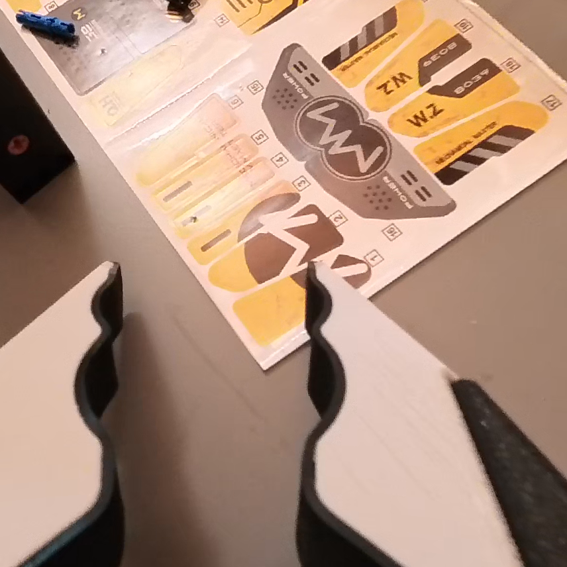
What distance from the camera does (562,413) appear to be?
0.477ft

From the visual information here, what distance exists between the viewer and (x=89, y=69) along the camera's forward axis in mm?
191

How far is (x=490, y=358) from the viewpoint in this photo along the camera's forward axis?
0.151m

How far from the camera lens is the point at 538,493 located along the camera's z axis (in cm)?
7.7

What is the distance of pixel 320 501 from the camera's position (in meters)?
0.071

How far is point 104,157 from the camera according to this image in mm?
178

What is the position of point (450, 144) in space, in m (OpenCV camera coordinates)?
(0.050, -0.041, 0.176)

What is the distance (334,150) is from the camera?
0.176m

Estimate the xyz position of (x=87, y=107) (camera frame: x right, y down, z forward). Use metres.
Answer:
(-0.070, -0.060, 0.185)

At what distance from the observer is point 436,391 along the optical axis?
0.308 feet

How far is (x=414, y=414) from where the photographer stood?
8.8 centimetres

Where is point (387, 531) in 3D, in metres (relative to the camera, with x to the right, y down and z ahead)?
(0.013, 0.032, 0.069)
